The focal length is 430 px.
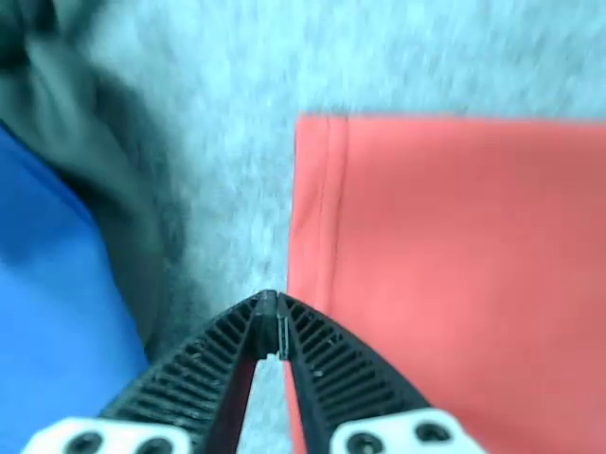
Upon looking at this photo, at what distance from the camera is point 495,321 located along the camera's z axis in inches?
6.84

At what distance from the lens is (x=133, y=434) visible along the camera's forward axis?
0.071m

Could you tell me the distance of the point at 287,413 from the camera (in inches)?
7.30

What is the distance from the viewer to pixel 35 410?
128mm

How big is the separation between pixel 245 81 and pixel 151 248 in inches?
2.76

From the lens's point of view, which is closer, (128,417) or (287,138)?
(128,417)

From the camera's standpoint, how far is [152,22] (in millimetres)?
157

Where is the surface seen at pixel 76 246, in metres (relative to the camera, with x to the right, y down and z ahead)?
(-0.062, 0.007, 0.124)

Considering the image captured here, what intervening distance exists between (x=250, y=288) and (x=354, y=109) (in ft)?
0.266

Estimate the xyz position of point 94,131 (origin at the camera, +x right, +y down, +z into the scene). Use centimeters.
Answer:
(-5.9, -2.7, 12.9)

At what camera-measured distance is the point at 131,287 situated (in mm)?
156

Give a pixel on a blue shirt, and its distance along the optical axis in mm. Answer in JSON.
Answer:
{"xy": [47, 311], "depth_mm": 120}

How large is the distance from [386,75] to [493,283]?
0.091 metres

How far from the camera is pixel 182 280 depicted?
0.575ft

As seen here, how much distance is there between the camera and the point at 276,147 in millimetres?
164

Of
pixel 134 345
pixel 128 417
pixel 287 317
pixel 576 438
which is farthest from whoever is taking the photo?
pixel 576 438

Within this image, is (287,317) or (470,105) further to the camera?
(470,105)

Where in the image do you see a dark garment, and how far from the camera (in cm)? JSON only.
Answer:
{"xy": [104, 170], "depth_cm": 13.3}

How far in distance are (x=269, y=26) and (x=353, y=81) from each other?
3.6cm
